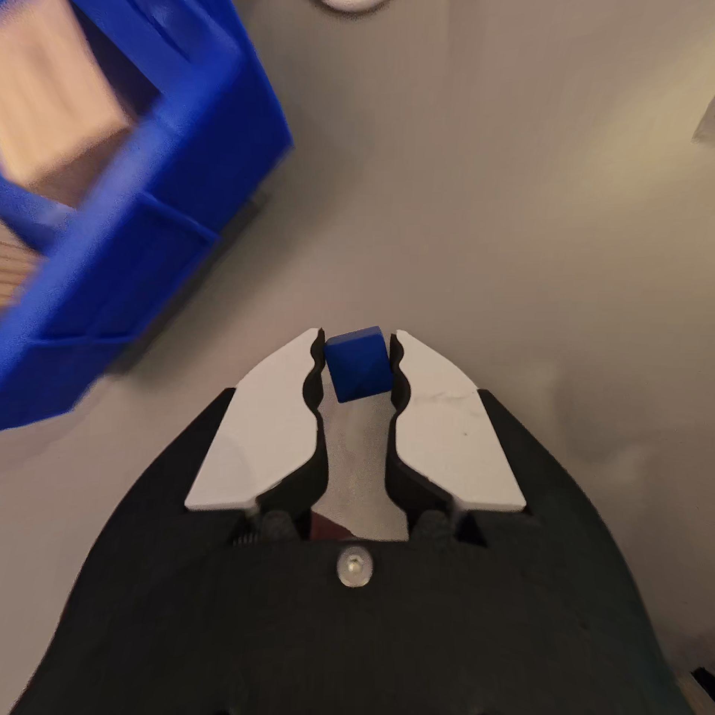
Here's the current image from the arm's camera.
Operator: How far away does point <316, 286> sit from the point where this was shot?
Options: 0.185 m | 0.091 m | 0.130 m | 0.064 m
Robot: 0.185 m
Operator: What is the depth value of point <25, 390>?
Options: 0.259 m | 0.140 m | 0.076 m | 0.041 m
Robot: 0.140 m
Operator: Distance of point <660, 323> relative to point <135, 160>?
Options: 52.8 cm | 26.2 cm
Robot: 26.2 cm
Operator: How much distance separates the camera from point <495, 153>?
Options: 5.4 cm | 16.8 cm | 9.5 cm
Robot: 16.8 cm
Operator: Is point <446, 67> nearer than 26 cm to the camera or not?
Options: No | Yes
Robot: Yes
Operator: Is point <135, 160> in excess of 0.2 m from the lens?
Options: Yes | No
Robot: No
